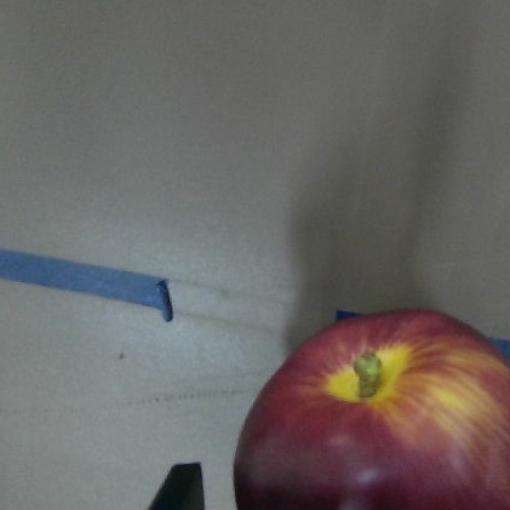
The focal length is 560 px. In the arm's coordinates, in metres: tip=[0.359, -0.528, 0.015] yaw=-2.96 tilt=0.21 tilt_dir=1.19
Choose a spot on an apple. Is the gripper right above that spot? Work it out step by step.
Apple: at (393, 440)
Going straight down, the gripper lands at: (373, 441)
Gap right in the image ≈ 0.007 m
Gap up in the image ≈ 0.035 m
Image right, in the arm's axes = (cos(yaw), sin(yaw)) = (cos(-2.96), sin(-2.96)) = (-0.984, -0.181)
Image up, in the arm's axes = (-sin(yaw), cos(yaw)) = (0.181, -0.984)
Move = gap right * image right + gap up * image up = 0.007 * (-0.984, -0.181) + 0.035 * (0.181, -0.984) = (-0.001, -0.036) m
Target = tip + move = (0.359, -0.528) + (-0.001, -0.036) = (0.358, -0.564) m
Length of the move = sqrt((-0.001)^2 + (-0.036)^2) = 0.036 m
Lined up (within 0.02 m)? 0.036 >= 0.02, so no
